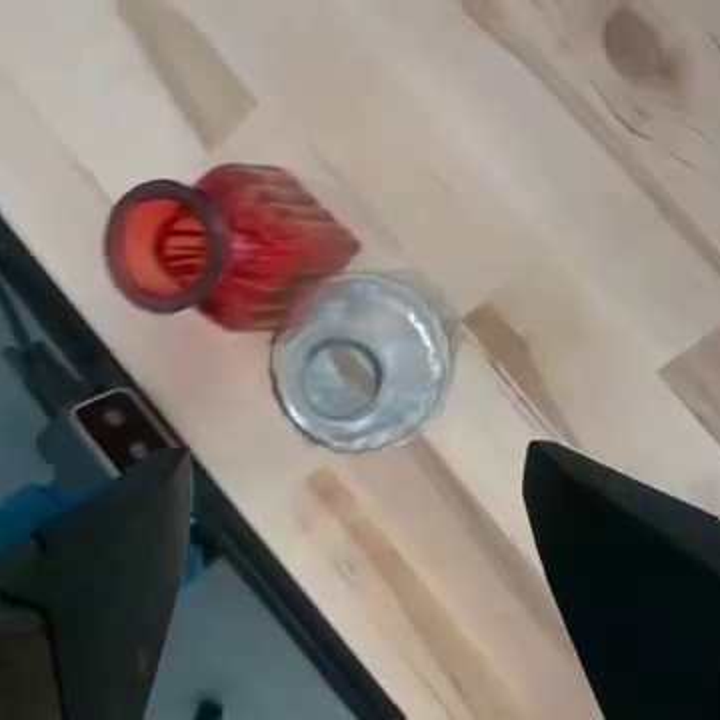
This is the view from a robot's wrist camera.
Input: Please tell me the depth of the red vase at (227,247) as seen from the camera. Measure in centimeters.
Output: Depth: 18.6 centimeters.
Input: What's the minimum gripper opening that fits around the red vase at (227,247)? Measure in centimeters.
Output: That'd be about 5.8 centimeters.
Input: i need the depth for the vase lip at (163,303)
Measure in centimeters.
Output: Close to 18.5 centimeters.
